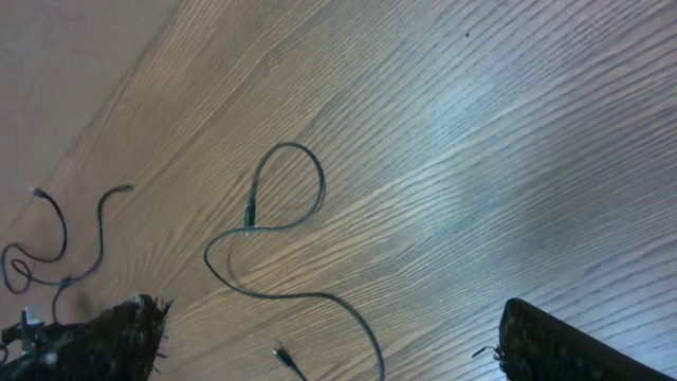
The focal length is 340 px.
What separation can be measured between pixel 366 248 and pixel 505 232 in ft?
0.498

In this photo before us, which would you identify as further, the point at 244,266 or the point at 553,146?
the point at 244,266

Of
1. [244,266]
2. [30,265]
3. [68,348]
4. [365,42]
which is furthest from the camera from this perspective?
[30,265]

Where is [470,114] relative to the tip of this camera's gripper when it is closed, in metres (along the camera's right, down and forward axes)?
(0.136, -0.110, 0.250)

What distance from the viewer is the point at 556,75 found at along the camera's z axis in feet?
1.016

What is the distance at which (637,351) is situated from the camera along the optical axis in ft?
1.012

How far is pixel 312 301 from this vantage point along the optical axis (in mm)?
453

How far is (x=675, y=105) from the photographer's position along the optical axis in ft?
0.914

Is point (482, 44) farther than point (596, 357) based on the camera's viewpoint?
Yes

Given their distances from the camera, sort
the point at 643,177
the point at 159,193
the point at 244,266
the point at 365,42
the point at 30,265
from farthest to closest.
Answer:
the point at 30,265, the point at 159,193, the point at 244,266, the point at 365,42, the point at 643,177

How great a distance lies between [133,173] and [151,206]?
2.67 inches

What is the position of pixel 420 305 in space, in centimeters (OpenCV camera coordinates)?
(9.7, 13.2, 39.0)

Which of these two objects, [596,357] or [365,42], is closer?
[596,357]

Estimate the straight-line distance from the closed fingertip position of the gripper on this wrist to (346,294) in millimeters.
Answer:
350

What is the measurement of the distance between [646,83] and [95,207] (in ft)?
2.630

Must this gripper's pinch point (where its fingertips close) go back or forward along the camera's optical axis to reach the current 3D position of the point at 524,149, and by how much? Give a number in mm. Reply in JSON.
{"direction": "forward", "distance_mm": 233}

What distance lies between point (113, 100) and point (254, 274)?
0.388 meters

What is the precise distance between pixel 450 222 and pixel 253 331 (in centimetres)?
33.0

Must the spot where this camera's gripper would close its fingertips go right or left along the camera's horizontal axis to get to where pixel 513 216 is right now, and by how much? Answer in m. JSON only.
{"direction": "right", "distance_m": 0.177}

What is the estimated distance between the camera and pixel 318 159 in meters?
0.424

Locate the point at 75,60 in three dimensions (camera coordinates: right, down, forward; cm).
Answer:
(-37.3, -18.4, 48.8)

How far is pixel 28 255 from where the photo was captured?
76.9 cm

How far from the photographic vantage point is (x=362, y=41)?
384 millimetres

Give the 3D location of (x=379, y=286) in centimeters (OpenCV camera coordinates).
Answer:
(5.2, 11.6, 41.0)

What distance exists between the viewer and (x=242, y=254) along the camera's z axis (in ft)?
1.623

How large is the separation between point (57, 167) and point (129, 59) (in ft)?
1.029

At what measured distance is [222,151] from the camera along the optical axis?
0.488 m
